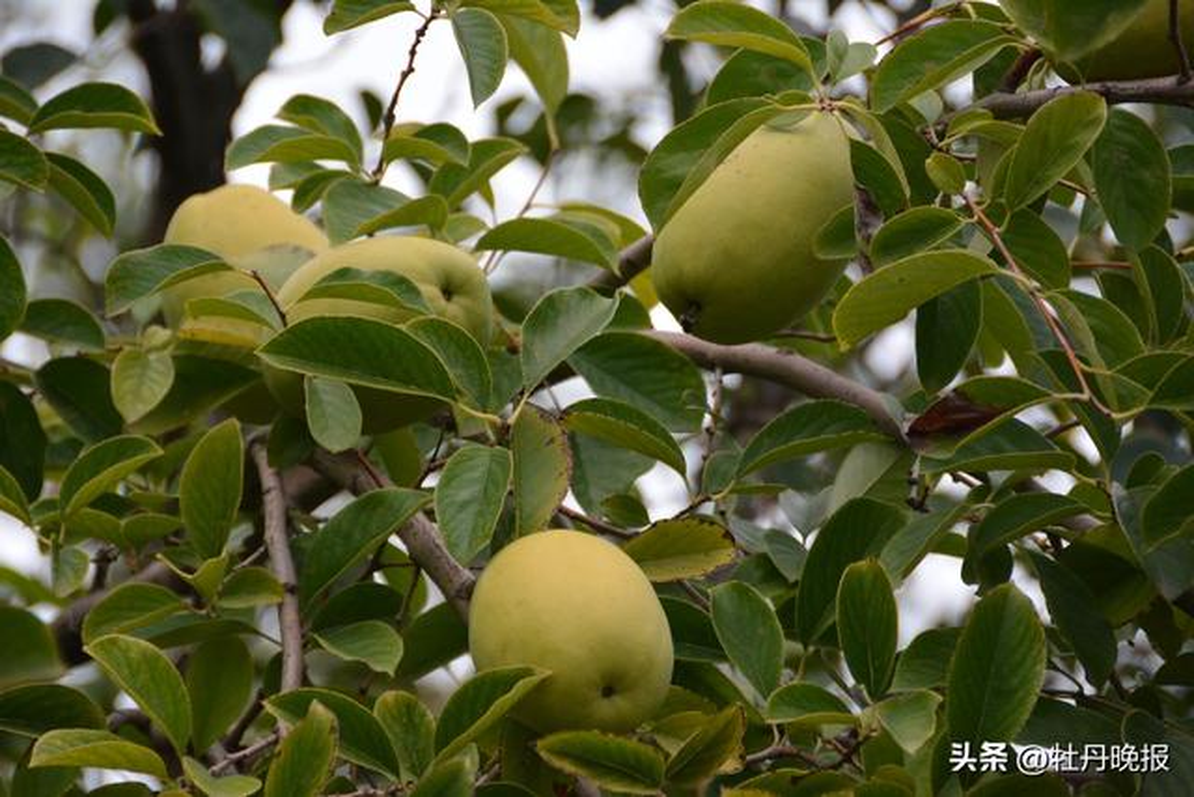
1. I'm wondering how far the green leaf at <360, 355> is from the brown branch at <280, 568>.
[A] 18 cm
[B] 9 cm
A
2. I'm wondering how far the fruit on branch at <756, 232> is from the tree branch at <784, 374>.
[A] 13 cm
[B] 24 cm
B
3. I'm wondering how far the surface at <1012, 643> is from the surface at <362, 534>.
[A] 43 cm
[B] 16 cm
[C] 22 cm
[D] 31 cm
D
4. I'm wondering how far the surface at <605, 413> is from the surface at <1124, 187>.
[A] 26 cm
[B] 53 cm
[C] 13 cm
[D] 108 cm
A
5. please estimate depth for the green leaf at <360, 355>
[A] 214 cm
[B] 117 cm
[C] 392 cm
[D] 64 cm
B
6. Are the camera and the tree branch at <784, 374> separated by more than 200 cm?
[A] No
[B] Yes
A
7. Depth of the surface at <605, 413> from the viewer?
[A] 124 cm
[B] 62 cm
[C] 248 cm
A
